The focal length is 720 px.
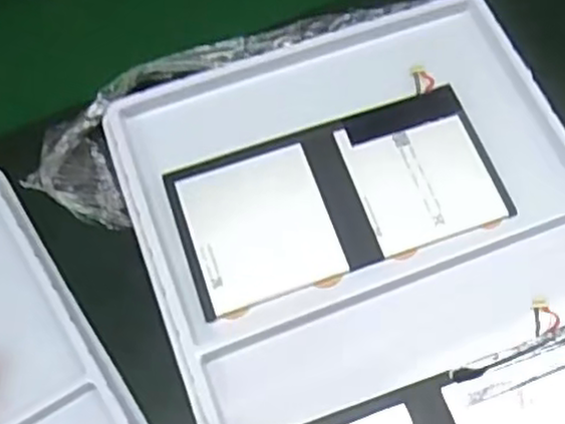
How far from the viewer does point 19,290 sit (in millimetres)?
425

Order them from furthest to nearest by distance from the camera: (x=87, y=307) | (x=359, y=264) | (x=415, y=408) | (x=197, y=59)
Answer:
(x=197, y=59), (x=87, y=307), (x=359, y=264), (x=415, y=408)

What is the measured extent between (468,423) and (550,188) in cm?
14.0

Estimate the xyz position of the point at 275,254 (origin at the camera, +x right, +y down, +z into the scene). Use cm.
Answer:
(-0.3, 2.3, 38.2)

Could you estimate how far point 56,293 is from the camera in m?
0.427

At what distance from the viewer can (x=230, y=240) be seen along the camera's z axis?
38.5 centimetres

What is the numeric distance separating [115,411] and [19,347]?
0.224 ft

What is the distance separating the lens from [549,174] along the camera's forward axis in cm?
38.9

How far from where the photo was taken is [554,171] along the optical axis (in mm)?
389

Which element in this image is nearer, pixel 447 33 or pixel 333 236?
pixel 333 236

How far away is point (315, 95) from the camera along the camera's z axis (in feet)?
1.399

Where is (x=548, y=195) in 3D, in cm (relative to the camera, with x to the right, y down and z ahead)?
(14.7, -0.9, 38.3)

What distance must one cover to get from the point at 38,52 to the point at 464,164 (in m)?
0.992

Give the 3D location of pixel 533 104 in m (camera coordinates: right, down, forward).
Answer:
(0.147, -0.063, 0.412)

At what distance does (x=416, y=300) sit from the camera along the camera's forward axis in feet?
1.498

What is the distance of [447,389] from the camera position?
338 mm

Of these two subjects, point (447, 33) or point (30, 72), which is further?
point (30, 72)

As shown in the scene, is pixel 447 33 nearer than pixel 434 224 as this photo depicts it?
No

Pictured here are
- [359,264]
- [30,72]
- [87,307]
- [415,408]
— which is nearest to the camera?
[415,408]

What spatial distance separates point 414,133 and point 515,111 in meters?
0.062

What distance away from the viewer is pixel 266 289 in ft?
1.225

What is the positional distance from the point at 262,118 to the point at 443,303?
0.165 meters

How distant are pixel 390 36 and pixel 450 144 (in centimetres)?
8.2
